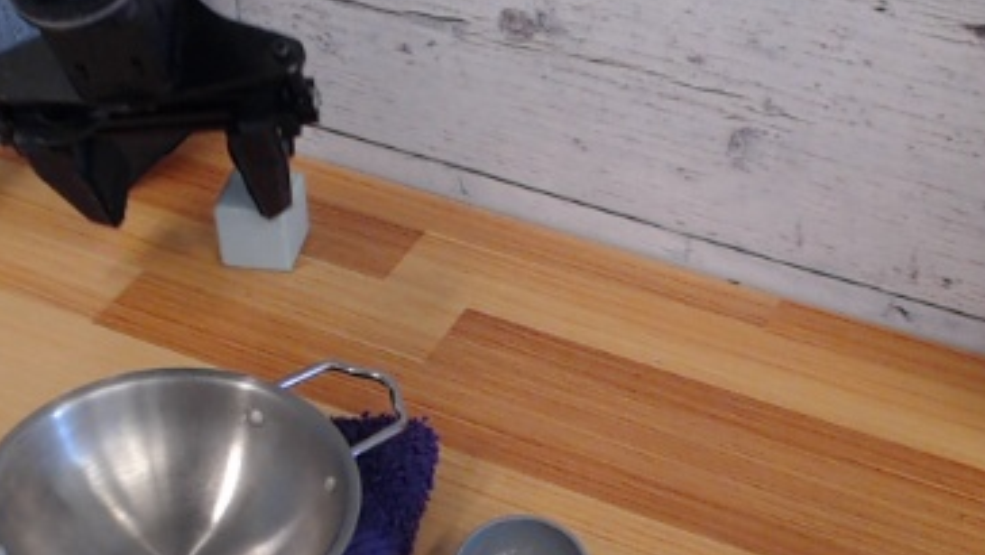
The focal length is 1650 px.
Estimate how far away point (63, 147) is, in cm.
49.2
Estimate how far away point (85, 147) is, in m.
0.509
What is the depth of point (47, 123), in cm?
49.1
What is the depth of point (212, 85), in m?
0.472
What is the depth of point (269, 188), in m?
0.512
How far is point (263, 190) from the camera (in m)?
0.514
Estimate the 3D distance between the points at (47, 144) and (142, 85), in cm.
4.3
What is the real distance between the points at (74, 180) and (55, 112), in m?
0.022
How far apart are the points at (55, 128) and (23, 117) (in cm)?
1.0
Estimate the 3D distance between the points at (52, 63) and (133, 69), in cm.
3.6
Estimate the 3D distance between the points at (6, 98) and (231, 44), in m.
0.068
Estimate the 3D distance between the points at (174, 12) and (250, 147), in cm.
4.4
